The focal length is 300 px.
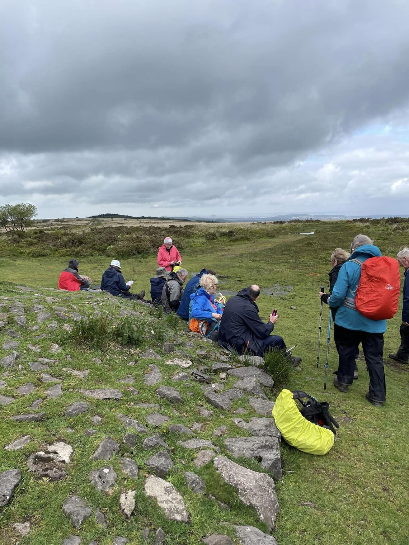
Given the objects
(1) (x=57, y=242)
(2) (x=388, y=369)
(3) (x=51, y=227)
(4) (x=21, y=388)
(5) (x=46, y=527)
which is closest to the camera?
(5) (x=46, y=527)

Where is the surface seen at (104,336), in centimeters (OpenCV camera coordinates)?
(-169, 108, 513)

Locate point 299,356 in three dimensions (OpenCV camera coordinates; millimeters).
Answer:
(2122, 1880, 6789)

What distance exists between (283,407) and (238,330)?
2.34m

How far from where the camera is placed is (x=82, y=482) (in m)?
2.43

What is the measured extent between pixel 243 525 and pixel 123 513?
0.94m

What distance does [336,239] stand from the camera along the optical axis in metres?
28.9

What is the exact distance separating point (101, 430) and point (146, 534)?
110cm

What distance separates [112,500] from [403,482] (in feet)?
9.72

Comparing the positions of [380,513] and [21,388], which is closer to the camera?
[380,513]

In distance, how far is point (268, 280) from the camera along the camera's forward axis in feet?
50.4

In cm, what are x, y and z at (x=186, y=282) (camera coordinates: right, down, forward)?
(-91, 47, 1498)

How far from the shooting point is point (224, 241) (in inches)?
1357

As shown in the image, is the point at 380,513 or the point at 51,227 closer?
the point at 380,513

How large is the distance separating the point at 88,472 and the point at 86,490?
0.17 metres

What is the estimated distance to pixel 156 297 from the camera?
9461 millimetres

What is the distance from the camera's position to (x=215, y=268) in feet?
60.9

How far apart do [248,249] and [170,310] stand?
20.0 metres

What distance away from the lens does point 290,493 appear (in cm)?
292

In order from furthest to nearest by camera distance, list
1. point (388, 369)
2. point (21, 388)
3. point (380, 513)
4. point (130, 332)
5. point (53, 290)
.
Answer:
point (53, 290)
point (388, 369)
point (130, 332)
point (21, 388)
point (380, 513)

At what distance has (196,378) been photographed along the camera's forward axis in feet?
15.1

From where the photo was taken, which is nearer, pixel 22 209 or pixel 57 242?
pixel 57 242

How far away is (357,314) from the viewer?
491cm
